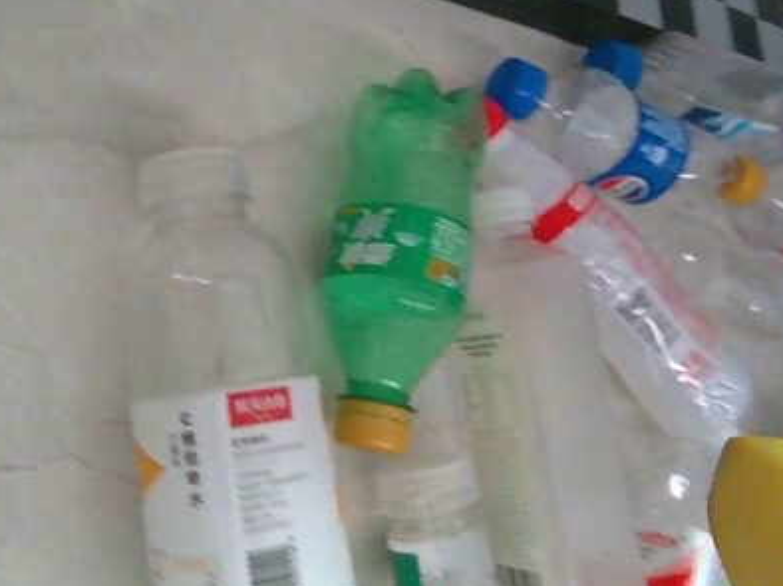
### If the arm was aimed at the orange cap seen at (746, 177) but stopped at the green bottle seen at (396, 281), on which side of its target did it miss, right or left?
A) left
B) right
A

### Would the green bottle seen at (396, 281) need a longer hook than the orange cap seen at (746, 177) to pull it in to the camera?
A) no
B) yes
A

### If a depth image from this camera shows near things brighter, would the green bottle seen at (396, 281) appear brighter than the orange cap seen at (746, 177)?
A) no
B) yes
B

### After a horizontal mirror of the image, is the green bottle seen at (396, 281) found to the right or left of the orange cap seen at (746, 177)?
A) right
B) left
A

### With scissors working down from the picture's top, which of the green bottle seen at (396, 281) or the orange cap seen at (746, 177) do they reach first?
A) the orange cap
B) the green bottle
A

